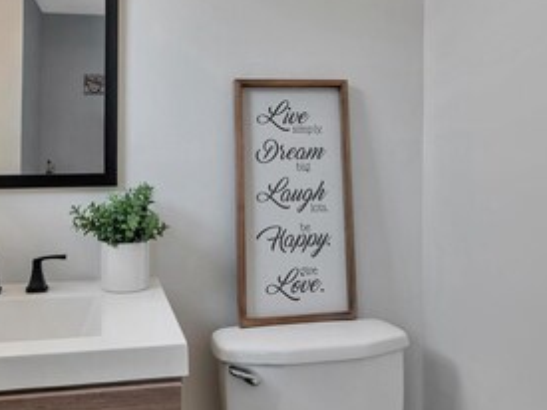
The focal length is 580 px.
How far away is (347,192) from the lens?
5.44 ft

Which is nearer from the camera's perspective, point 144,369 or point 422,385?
point 144,369

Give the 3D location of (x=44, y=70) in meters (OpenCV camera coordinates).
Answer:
(-0.58, -0.34, 1.41)

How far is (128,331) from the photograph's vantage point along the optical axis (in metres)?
1.10

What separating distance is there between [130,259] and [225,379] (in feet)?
1.20

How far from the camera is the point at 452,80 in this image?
1.64 meters

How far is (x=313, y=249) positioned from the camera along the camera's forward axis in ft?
5.38

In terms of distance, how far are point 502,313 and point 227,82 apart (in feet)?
2.94

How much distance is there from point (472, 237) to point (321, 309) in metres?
0.44

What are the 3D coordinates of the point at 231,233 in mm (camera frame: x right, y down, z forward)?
(-121, 76, 1594)

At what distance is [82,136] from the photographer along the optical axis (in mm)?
1450

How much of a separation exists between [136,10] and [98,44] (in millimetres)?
137

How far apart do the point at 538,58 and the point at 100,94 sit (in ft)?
3.39

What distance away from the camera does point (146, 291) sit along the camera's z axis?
1406mm

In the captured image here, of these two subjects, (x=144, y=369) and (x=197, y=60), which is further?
(x=197, y=60)

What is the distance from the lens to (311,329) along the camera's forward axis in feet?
5.05

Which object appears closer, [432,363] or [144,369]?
[144,369]

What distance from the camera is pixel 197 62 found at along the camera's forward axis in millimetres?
1536

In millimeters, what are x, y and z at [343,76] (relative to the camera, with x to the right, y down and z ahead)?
(190, -368, 1677)

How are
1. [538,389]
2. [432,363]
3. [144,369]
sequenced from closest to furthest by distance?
[144,369]
[538,389]
[432,363]

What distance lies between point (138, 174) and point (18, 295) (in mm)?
422

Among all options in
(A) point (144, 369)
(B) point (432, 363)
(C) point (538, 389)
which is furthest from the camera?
(B) point (432, 363)

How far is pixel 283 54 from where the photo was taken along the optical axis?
1.61 meters
